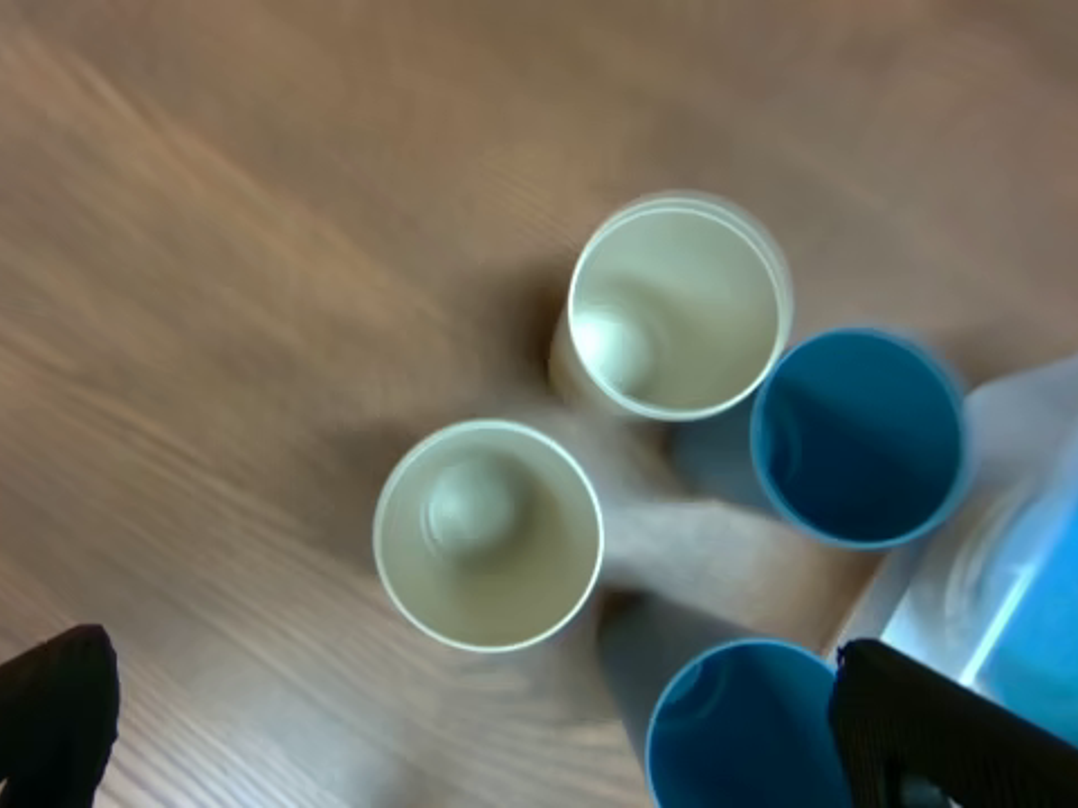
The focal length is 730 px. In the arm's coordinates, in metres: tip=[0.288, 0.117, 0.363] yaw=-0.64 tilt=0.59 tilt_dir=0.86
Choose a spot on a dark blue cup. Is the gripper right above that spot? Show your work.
Dark blue cup: at (834, 452)
Spot straight below the gripper: (451, 540)
Offset right in the image ≈ 0.208 m
Offset up in the image ≈ 0.051 m
Image right, in the arm's axes = (cos(yaw), sin(yaw)) = (cos(-0.64), sin(-0.64)) = (0.802, -0.597)
Image up, in the arm's axes = (-sin(yaw), cos(yaw)) = (0.597, 0.802)
Move = offset right · image right + offset up · image up = 0.208 · (0.802, -0.597) + 0.051 · (0.597, 0.802) = (0.197, -0.083) m
Target = tip + move = (0.288, 0.117) + (0.197, -0.083) = (0.485, 0.034) m
Distance to move = √(0.197² + (-0.083)²) = 0.214 m
Lined up (within 0.02 m)? 0.214 ≥ 0.02, so no
